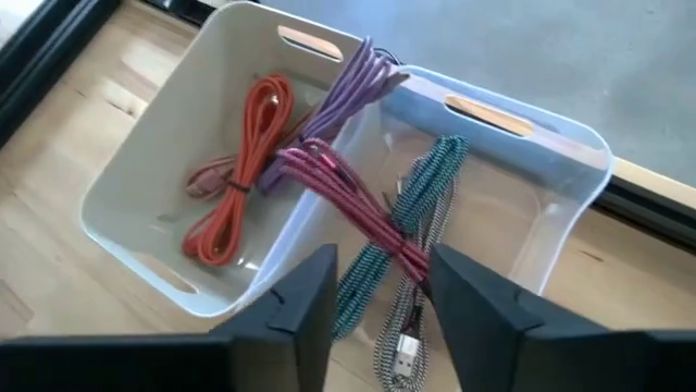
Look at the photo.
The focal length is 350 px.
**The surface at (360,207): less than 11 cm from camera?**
no

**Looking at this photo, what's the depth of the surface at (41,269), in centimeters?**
The camera is 32.1 cm from the surface at (41,269).

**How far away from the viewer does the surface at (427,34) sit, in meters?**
Maybe 1.284 m.

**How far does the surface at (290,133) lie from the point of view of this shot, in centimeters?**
I'd estimate 27.3 cm.

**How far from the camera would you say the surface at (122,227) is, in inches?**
Its depth is about 9.6 in.

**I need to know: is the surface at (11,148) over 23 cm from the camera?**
yes

